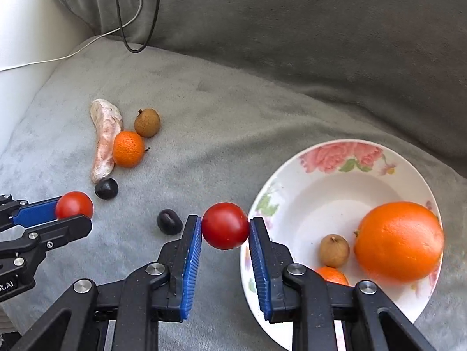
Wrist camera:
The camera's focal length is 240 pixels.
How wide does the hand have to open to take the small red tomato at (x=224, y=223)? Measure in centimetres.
2.3 cm
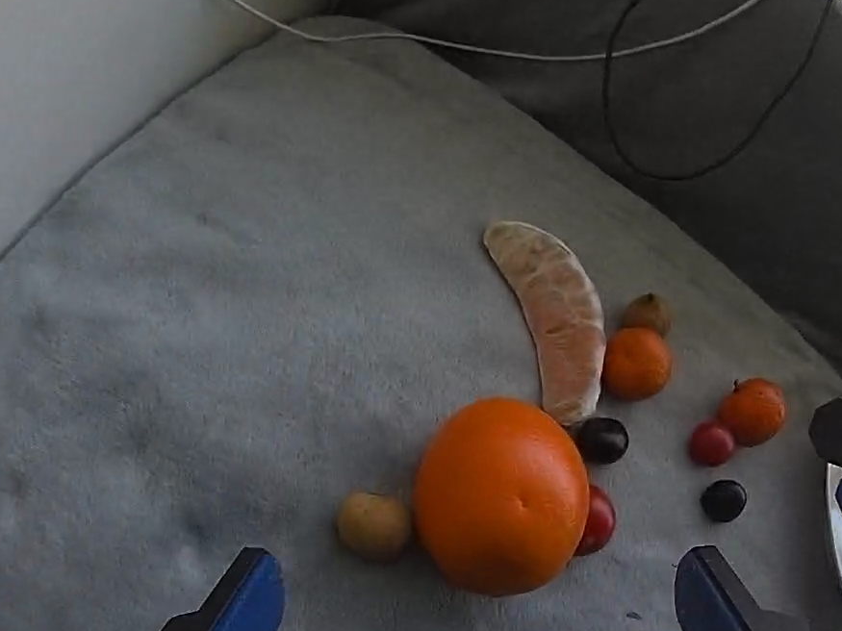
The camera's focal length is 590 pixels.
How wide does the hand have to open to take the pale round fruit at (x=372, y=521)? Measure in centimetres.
2.8 cm
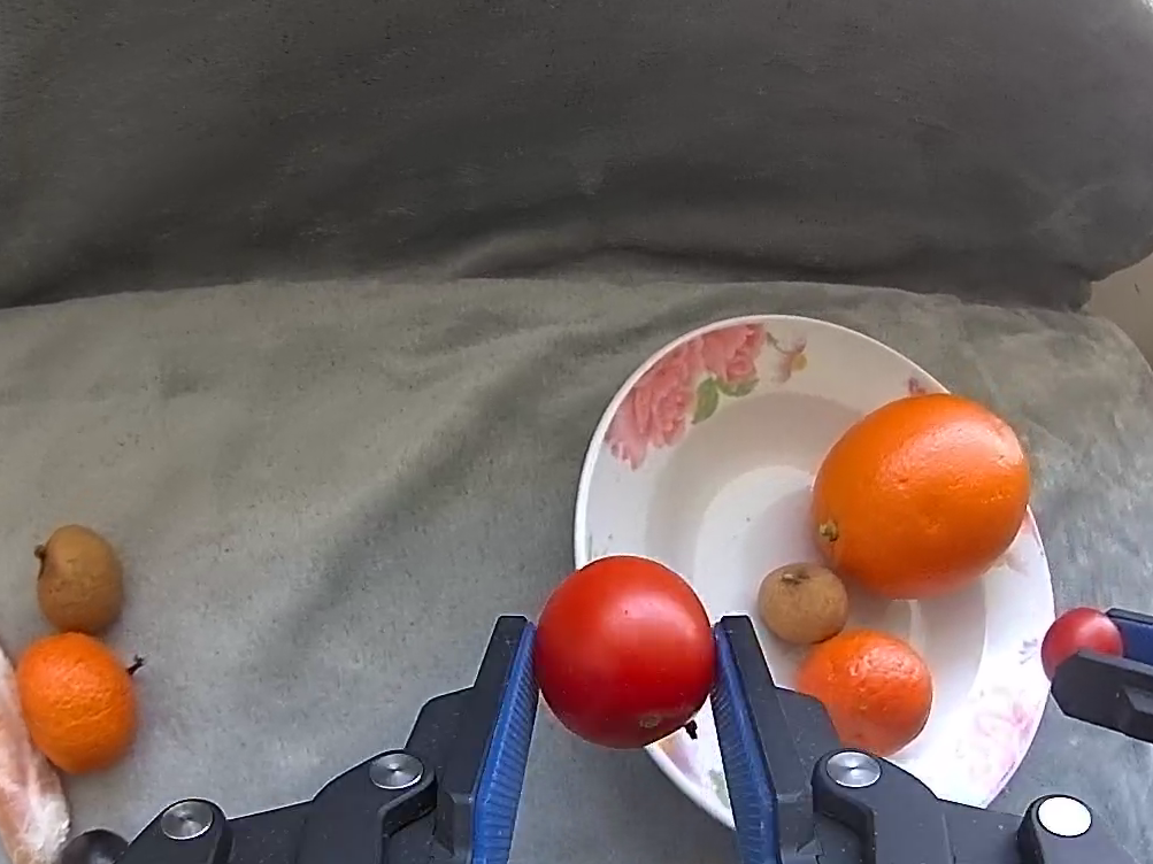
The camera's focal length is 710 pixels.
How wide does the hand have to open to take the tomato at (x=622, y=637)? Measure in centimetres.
3.0 cm
